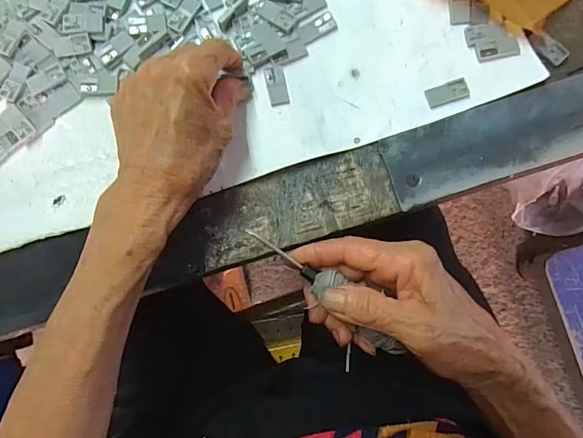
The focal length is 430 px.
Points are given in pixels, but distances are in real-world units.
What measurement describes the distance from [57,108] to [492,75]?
1.014ft

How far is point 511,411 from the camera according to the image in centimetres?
26.2

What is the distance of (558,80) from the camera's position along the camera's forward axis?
0.302m

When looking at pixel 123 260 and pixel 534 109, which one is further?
pixel 534 109

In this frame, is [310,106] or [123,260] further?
[310,106]

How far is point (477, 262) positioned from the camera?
3.121 feet

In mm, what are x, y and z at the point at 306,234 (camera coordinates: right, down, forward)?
(10, 10, 296)

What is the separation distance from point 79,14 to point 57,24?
0.018 meters

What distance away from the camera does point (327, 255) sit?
10.32 inches

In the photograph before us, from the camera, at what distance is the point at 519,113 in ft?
0.980

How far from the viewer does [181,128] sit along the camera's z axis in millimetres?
227

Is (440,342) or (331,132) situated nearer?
(440,342)

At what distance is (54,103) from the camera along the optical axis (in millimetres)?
308

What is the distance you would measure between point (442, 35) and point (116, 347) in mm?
297

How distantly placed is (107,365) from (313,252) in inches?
5.16

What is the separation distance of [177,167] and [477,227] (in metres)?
0.879

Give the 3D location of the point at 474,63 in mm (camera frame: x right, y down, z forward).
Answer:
(129, -109, 302)

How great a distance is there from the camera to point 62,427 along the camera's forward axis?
0.217m

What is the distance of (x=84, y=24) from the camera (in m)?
0.308

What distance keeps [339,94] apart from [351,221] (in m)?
0.090

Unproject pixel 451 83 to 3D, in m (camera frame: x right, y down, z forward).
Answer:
(0.112, -0.095, 0.301)
